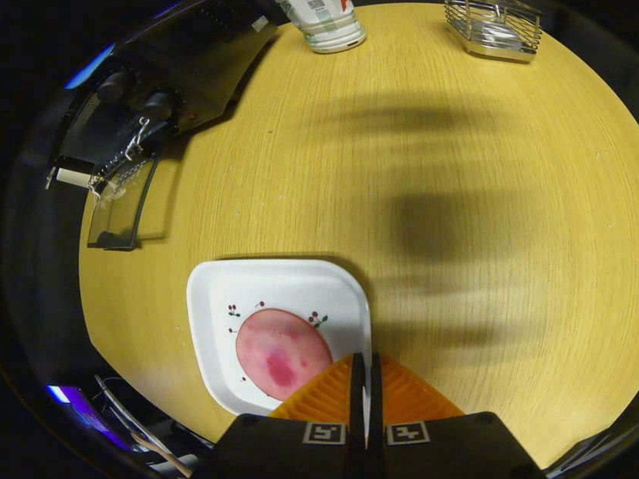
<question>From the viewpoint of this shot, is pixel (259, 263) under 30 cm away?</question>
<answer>yes</answer>
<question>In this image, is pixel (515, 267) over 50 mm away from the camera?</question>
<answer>yes</answer>
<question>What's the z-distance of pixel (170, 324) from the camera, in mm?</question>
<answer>249 mm</answer>
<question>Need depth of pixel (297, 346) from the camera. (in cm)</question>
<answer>15.8 cm</answer>
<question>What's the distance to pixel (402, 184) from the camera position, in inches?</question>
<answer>5.9 in</answer>
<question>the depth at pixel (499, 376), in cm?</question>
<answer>11.1 cm</answer>
